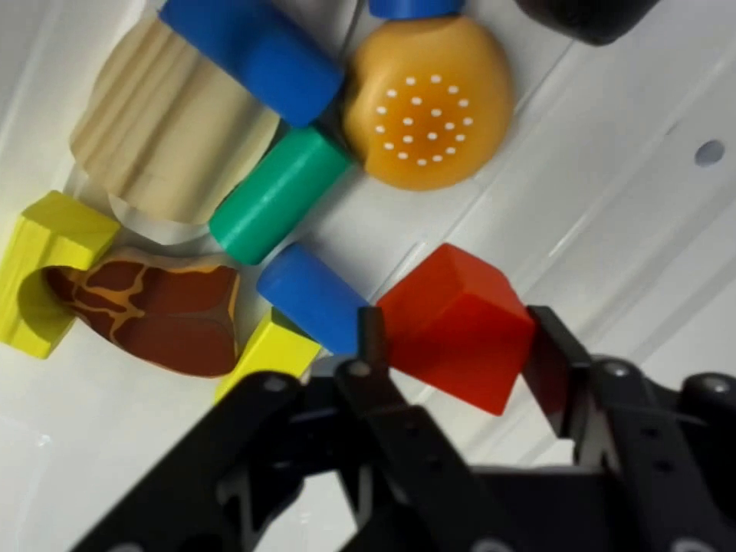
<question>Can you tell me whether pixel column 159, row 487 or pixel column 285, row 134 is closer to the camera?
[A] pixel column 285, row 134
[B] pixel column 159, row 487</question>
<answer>B</answer>
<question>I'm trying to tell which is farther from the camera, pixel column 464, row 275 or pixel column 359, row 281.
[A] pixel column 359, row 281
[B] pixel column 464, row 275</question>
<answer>A</answer>
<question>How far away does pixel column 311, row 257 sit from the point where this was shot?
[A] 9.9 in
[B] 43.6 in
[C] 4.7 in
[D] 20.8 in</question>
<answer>A</answer>
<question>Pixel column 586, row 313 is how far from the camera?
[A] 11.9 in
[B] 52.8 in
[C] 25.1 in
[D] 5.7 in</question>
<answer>A</answer>
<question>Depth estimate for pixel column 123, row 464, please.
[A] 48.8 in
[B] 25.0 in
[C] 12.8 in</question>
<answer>C</answer>
